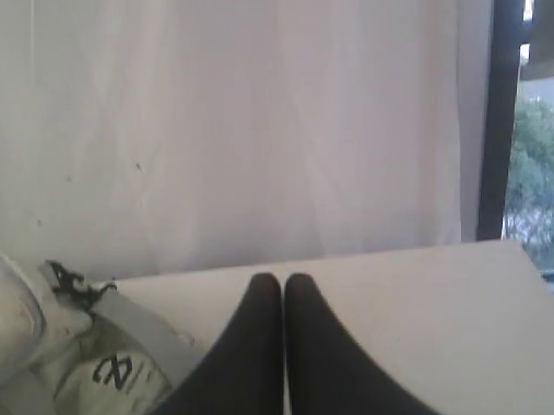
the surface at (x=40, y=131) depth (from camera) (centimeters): 67.0
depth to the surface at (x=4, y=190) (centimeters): 71.2
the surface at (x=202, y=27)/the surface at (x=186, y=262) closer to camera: surface at (x=202, y=27)
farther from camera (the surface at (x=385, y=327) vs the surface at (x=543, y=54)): surface at (x=543, y=54)
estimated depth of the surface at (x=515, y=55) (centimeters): 78.9
